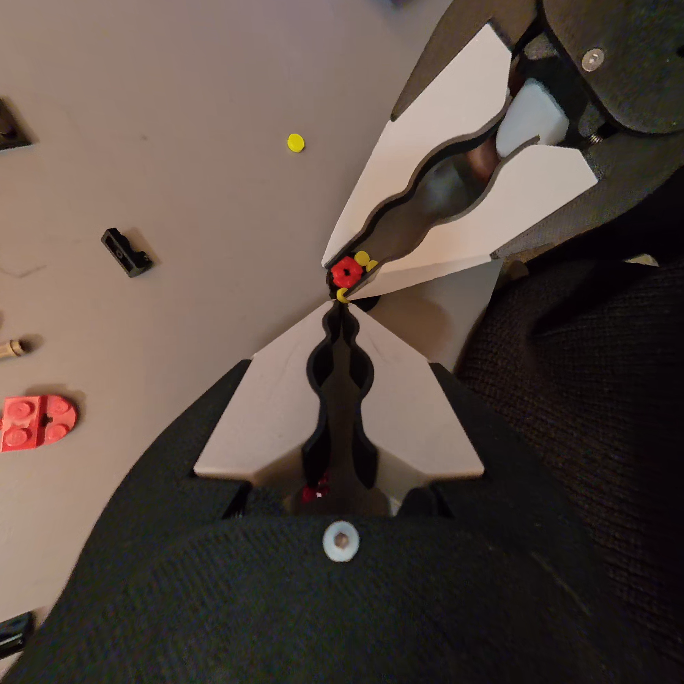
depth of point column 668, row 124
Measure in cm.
That's 9.1 cm.
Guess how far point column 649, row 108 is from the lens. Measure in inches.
Point column 649, row 108 sits about 3.6 in away.
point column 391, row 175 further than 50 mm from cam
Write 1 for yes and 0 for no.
1
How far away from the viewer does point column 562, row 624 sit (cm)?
Looks like 4.2 cm.
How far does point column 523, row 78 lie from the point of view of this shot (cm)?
11.4 cm from the camera.
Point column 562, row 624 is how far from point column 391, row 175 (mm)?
Somewhere around 131 mm.
